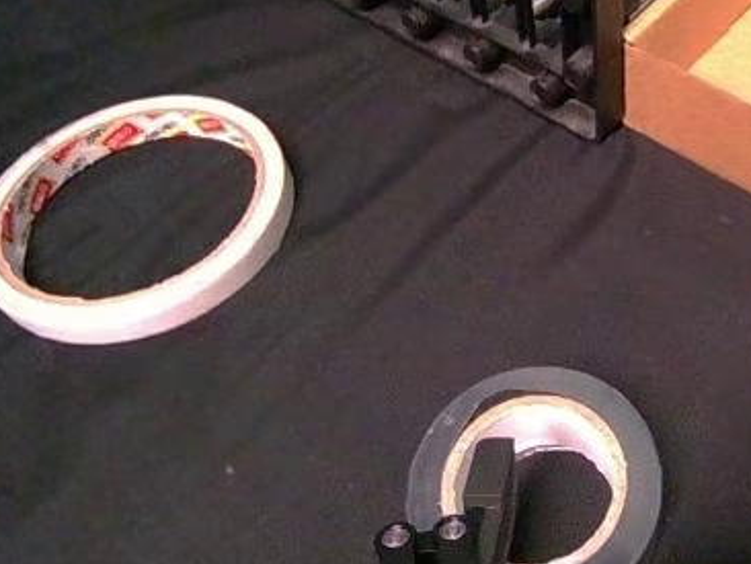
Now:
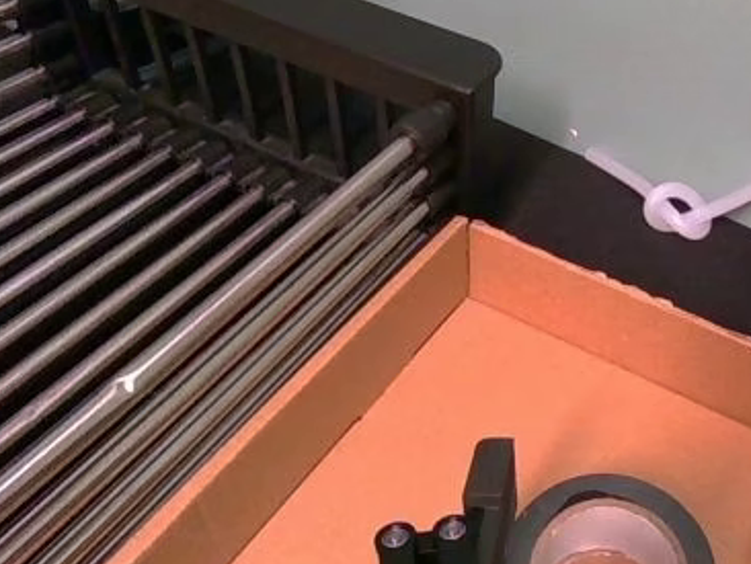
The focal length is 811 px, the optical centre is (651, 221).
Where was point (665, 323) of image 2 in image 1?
out of view
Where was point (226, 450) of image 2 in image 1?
out of view
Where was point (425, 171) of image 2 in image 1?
out of view
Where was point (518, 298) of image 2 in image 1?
out of view
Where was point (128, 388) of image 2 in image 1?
out of view
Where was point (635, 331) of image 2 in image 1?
out of view
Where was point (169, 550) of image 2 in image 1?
out of view
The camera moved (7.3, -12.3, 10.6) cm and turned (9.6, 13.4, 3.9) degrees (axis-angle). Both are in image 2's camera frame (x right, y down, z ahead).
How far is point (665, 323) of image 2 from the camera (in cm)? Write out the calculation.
In image 1: out of view, so can't triangulate
Estimated depth ≈ 28.0 cm
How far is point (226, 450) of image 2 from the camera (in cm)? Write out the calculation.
In image 1: out of view, so can't triangulate
Estimated depth ≈ 21.5 cm
